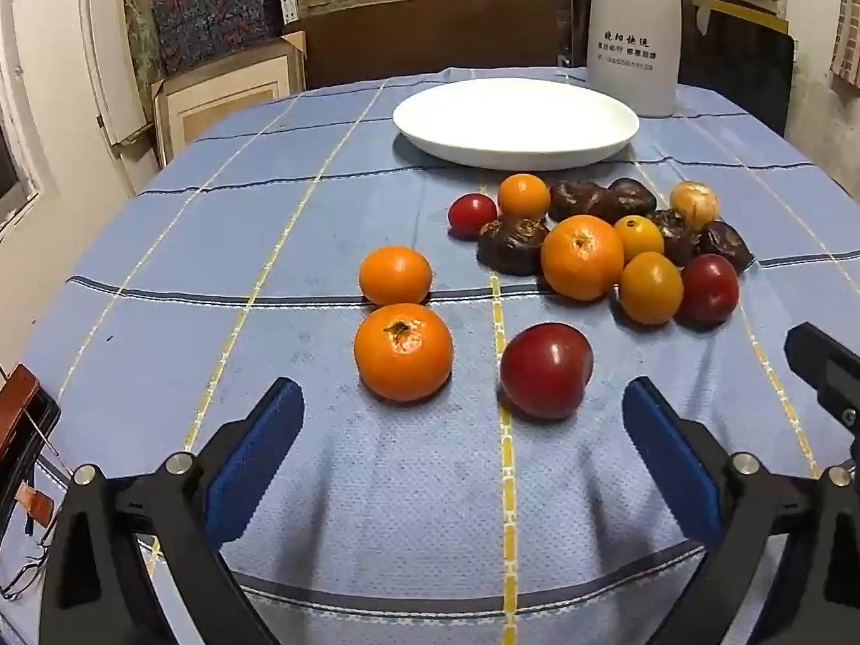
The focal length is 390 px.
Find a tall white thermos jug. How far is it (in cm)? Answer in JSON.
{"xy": [634, 35], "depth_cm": 40.3}
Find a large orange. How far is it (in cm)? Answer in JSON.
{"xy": [582, 252], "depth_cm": 19.6}
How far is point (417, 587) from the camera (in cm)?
10.7
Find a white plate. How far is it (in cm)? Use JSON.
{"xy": [507, 123], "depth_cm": 42.2}
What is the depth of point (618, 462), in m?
0.141
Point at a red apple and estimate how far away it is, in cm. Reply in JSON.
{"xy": [547, 364], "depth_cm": 14.9}
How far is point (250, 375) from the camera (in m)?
0.186
